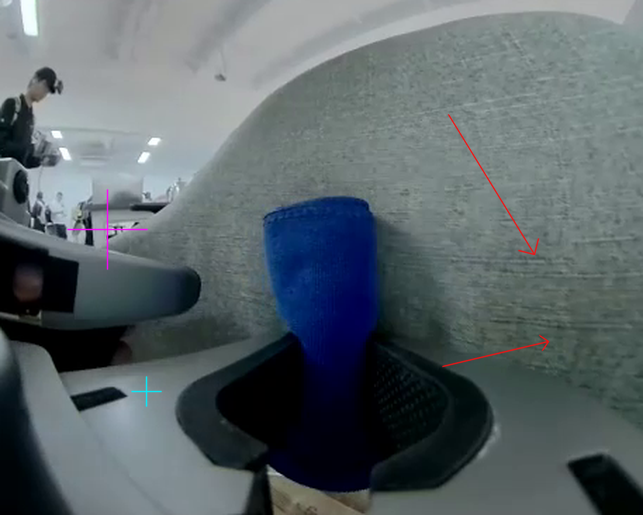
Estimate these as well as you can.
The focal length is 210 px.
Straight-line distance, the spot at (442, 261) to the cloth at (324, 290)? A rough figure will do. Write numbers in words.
fifty millimetres
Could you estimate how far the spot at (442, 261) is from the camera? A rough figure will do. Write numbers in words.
seventy-nine millimetres
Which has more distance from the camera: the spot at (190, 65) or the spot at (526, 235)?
the spot at (190, 65)
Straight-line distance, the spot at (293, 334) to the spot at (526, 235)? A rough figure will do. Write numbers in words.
one hundred seven millimetres
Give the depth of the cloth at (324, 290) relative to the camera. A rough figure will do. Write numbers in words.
ninety-one millimetres
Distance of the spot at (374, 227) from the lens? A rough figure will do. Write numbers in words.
ninety-three millimetres
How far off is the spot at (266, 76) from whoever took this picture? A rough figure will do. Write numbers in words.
three thousand three hundred eleven millimetres
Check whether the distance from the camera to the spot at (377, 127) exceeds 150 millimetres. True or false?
false
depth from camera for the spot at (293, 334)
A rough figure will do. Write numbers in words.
one hundred one millimetres
